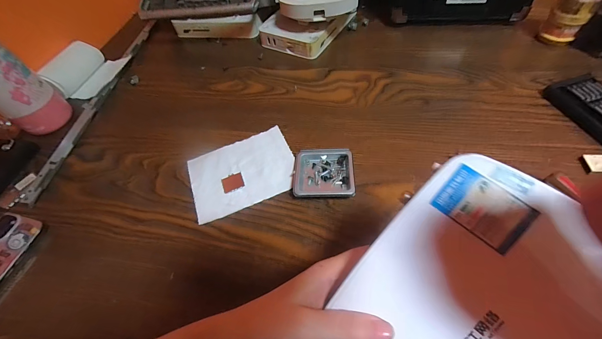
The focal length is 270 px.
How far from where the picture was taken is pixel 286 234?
298 millimetres

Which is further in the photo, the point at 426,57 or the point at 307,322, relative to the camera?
the point at 426,57

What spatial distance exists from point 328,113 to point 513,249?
280mm

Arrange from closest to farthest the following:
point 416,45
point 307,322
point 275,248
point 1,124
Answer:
point 307,322 → point 275,248 → point 1,124 → point 416,45

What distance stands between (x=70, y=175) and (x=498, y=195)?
476 mm

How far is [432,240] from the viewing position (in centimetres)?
15.6

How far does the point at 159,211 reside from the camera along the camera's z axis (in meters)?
0.332

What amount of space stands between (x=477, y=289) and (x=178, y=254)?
0.283m

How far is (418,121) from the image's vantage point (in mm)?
367

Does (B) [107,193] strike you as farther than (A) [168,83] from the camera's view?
No

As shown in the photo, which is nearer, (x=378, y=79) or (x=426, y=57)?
(x=378, y=79)

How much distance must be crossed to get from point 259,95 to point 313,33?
142 mm

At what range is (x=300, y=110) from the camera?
0.398 metres

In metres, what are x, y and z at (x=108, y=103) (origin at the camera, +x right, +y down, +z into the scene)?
(-0.310, -0.106, 0.435)

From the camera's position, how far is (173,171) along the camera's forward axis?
1.187 ft

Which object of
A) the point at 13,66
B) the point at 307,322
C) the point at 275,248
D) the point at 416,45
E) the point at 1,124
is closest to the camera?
the point at 307,322

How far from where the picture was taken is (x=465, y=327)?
14.7 cm

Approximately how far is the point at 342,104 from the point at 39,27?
47.2 cm

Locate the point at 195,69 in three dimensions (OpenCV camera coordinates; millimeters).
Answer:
(-184, -174, 471)

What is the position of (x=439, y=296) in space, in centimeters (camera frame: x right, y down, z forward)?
(7.8, 7.2, 15.3)

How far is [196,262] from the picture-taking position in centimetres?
29.7

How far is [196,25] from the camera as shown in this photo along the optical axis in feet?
1.666

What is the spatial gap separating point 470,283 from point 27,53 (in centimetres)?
58.6
